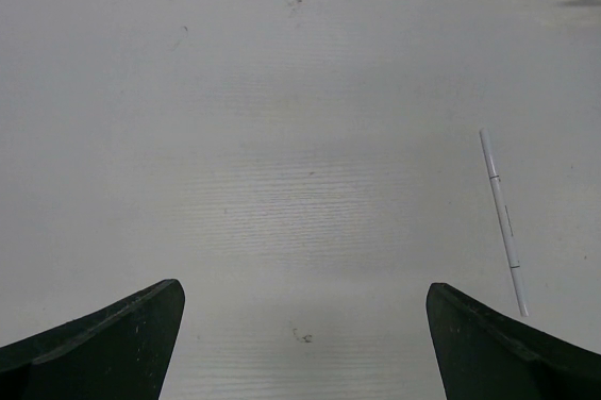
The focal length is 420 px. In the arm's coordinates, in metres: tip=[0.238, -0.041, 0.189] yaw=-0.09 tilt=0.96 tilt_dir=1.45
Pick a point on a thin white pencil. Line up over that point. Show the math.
Thin white pencil: at (502, 213)
Spot straight below the gripper: (304, 282)
Error right in the picture ≈ 0.158 m
Error up in the picture ≈ 0.054 m
Picture right, in the arm's axes = (cos(yaw), sin(yaw)) = (cos(-0.09), sin(-0.09)) = (0.996, -0.090)
Picture up, in the arm's axes = (-sin(yaw), cos(yaw)) = (0.090, 0.996)
Move = error right * picture right + error up * picture up = 0.158 * (0.996, -0.090) + 0.054 * (0.090, 0.996) = (0.162, 0.040) m
New position = tip + move = (0.238, -0.041) + (0.162, 0.040) = (0.400, -0.001) m
Length of the move = sqrt(0.162^2 + 0.040^2) = 0.167 m
Lined up to begin with (within 0.02 m)? 0.167 >= 0.02, so no
